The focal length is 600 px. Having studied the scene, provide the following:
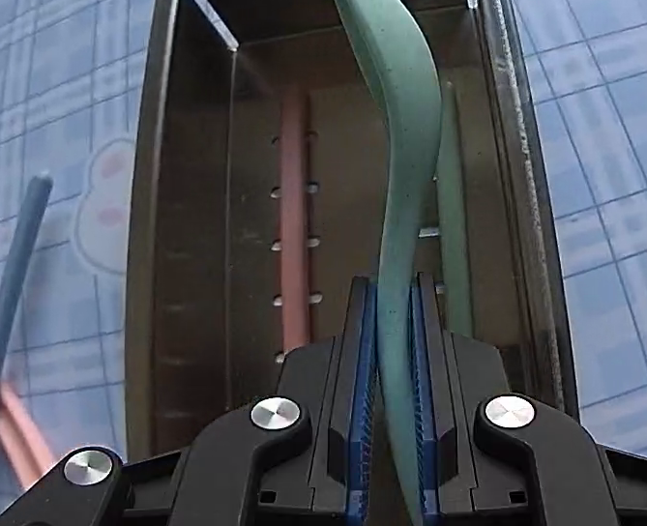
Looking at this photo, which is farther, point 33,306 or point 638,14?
point 33,306

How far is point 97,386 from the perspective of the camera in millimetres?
179

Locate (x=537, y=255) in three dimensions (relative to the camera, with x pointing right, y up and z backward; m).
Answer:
(0.041, 0.001, -0.111)

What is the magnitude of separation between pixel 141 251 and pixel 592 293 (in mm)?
112

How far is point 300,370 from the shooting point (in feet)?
0.30

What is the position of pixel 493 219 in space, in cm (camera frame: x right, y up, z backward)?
(4.5, 1.1, -15.3)

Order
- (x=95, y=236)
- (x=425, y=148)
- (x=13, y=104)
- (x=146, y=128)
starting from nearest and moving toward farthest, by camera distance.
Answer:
1. (x=425, y=148)
2. (x=146, y=128)
3. (x=95, y=236)
4. (x=13, y=104)

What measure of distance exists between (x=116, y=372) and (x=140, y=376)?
0.05m

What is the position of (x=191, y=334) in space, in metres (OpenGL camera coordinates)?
(-0.033, -0.018, -0.148)

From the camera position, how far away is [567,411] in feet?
0.34

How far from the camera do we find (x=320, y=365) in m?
0.09

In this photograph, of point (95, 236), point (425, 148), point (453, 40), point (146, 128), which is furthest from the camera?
point (95, 236)

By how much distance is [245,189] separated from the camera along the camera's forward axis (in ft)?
0.58

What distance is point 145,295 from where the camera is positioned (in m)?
0.14

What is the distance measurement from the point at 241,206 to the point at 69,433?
3.75 inches

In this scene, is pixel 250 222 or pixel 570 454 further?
pixel 250 222

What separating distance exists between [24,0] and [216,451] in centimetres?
25.0

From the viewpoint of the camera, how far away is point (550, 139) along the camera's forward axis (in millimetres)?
155

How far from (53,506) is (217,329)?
0.328ft

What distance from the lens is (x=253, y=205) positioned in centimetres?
17.4

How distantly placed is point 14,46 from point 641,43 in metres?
0.25

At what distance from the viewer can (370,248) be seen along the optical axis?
16.2 cm

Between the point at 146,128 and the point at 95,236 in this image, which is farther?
the point at 95,236
